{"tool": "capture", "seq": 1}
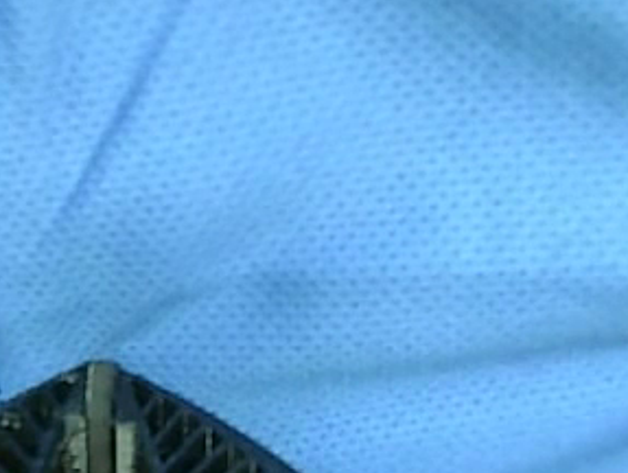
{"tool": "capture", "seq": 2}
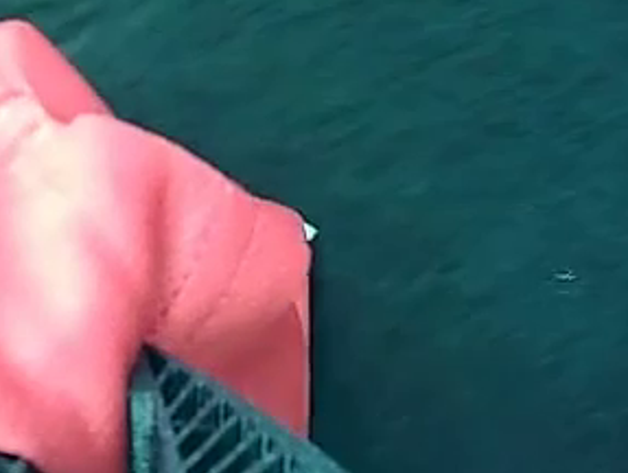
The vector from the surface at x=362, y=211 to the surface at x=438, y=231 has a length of 0.020m.
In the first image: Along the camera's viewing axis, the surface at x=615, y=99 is 0.131m out.
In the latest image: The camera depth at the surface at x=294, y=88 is 0.250m.
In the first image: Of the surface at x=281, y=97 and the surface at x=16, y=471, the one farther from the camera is the surface at x=281, y=97.
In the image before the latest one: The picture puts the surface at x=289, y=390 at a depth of 0.133m.
